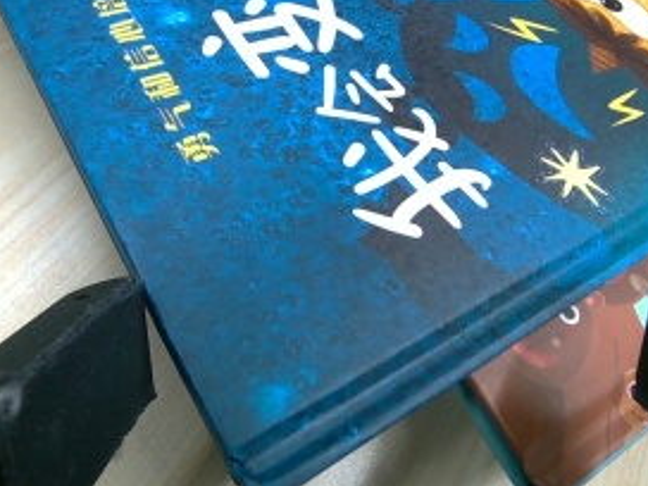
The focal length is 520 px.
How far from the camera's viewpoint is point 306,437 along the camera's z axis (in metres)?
0.08

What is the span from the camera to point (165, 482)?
119 mm

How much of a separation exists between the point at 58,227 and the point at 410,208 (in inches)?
3.86

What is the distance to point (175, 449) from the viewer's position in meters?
0.12

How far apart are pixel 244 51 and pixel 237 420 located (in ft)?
0.31

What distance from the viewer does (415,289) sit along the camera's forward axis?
0.325 ft

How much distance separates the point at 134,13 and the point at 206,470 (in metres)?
0.12

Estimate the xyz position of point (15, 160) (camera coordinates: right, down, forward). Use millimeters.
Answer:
(-89, -24, 152)

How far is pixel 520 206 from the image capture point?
0.12 m

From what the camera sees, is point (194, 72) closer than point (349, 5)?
Yes

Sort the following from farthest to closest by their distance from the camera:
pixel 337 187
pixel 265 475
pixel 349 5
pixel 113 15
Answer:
pixel 349 5, pixel 113 15, pixel 337 187, pixel 265 475

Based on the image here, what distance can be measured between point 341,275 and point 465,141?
5.5 cm

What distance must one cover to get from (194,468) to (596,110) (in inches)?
5.82

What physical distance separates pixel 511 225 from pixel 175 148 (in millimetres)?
75

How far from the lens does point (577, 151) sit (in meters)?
0.14

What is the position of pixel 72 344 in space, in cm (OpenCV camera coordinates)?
(-3.2, 1.3, 6.7)

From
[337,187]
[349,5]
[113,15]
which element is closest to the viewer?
[337,187]

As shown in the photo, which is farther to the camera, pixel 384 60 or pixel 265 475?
pixel 384 60

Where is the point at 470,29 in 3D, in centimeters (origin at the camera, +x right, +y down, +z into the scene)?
(4.7, -6.8, 16.4)

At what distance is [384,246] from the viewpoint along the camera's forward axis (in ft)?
0.34

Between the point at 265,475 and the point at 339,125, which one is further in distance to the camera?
the point at 339,125

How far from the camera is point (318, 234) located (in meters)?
0.10

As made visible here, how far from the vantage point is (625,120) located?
0.15m
